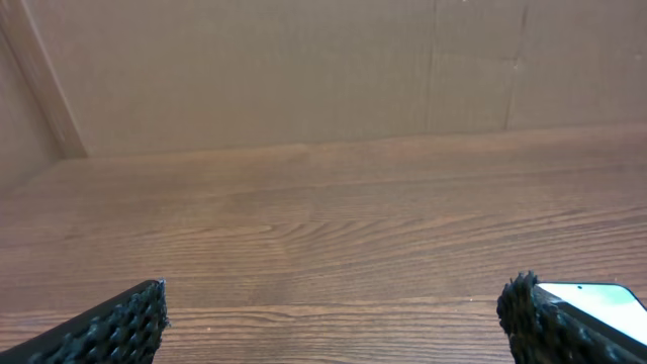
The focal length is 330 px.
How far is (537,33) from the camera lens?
532mm

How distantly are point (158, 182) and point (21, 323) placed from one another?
267 mm

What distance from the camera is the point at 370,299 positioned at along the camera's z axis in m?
0.30

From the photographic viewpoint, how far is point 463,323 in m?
0.27

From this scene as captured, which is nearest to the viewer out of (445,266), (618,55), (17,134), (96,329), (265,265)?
(96,329)

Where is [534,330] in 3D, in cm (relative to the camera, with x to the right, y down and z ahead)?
(4.9, 3.4, 7.6)

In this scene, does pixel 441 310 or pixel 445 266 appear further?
pixel 445 266

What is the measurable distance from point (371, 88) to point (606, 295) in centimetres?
43.2

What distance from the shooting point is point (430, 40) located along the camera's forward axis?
1.779 feet

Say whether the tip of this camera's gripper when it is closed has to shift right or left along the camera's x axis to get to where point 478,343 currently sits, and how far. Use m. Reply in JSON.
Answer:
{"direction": "right", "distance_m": 0.122}

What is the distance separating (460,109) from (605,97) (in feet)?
0.83

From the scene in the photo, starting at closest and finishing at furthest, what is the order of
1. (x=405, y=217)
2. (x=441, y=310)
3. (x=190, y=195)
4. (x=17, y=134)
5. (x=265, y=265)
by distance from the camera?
(x=441, y=310) < (x=265, y=265) < (x=405, y=217) < (x=190, y=195) < (x=17, y=134)

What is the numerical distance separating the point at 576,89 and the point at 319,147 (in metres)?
0.46

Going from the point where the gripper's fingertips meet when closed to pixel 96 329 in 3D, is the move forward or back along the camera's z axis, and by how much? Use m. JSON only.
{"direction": "back", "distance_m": 0.027}

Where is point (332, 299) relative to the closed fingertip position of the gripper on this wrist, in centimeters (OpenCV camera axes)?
(0.8, 7.6, 21.2)

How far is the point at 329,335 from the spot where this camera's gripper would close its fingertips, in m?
0.20

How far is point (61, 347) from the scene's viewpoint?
0.202ft

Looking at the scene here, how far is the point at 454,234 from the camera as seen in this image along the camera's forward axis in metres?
0.37

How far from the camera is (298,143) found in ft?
2.07

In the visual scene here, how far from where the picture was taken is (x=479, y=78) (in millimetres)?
568

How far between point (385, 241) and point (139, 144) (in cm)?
53.4

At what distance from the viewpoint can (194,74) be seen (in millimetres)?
579

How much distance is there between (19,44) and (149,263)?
0.51m

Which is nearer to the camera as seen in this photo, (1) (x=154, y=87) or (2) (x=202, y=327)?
(2) (x=202, y=327)

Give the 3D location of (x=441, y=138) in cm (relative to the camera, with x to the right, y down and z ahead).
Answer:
(21.3, -8.2, 59.9)

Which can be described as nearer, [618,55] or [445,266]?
[445,266]

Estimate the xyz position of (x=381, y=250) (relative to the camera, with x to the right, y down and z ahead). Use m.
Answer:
(0.062, 0.073, 0.358)
